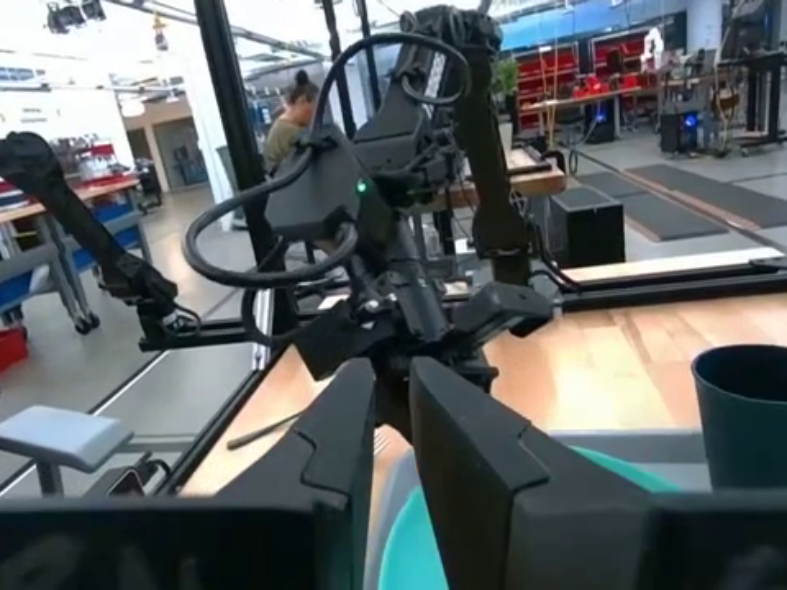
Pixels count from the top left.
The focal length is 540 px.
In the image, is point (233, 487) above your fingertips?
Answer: No.
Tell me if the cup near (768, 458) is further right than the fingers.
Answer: yes
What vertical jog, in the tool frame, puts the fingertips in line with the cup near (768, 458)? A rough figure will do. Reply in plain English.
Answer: The up/down move of the end effector in its own frame that lines it up with the cup near (768, 458) is 15 cm down.
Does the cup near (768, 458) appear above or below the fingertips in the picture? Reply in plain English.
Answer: The cup near (768, 458) appears below the fingertips in the picture.
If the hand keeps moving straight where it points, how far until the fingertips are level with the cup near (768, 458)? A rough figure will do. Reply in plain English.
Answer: Only counting the approach direction, the cup near (768, 458) is forward of the fingertip plane by 18 cm.
